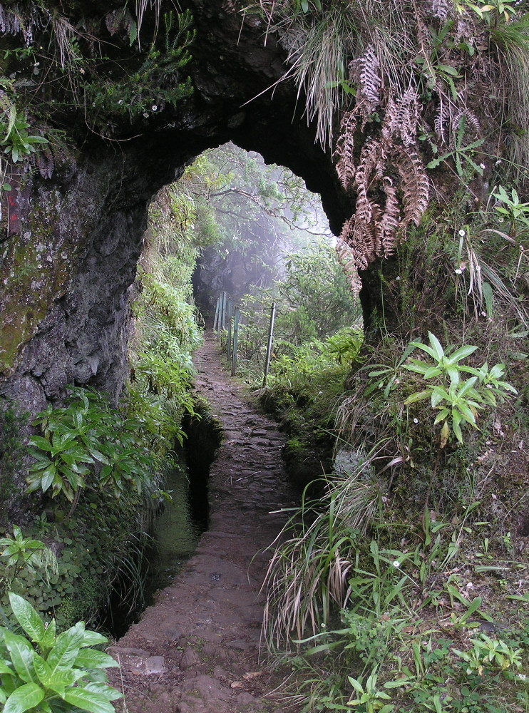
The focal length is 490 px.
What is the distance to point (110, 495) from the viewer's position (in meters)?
4.12

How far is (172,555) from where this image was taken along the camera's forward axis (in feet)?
15.5

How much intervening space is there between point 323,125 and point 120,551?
11.7 feet

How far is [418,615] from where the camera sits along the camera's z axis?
7.59ft

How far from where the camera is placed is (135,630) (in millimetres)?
3002

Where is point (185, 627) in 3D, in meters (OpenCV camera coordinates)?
(-0.49, 1.70, 3.06)

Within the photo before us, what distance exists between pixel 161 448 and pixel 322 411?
197 centimetres

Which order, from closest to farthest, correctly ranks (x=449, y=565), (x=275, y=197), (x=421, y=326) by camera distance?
(x=449, y=565) → (x=421, y=326) → (x=275, y=197)

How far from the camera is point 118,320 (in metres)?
5.03

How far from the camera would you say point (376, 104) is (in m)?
3.01

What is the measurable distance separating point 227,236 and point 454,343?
18324mm

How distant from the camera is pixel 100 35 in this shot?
10.7 feet

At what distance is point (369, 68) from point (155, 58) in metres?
1.39

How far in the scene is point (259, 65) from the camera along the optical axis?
3.31 metres

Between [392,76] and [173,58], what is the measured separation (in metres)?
1.45

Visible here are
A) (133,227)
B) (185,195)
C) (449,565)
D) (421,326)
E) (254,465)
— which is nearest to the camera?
(449,565)

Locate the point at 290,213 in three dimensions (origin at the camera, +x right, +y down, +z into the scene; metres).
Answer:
(1.40, -7.70, 26.36)

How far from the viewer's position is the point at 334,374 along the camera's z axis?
6.66 meters

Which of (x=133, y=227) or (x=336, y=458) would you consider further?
(x=133, y=227)

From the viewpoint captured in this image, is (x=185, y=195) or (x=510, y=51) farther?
(x=185, y=195)

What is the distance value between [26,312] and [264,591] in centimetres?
251

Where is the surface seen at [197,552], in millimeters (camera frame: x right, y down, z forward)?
(-550, 1615, 4039)
